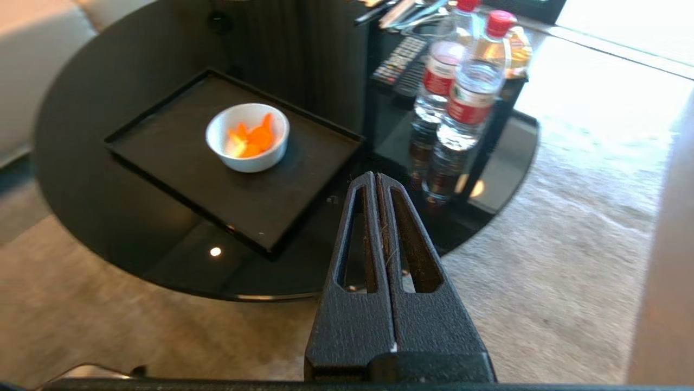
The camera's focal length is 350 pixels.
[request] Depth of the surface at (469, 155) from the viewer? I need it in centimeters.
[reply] 58.5 centimeters.
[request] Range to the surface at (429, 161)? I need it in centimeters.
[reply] 57.9 centimeters.
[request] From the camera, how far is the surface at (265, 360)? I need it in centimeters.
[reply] 79.5 centimeters.
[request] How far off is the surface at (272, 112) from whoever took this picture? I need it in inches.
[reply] 22.5 inches.
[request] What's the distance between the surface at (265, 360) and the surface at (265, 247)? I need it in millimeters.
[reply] 457 millimeters.
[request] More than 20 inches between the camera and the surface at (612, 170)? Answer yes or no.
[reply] Yes.
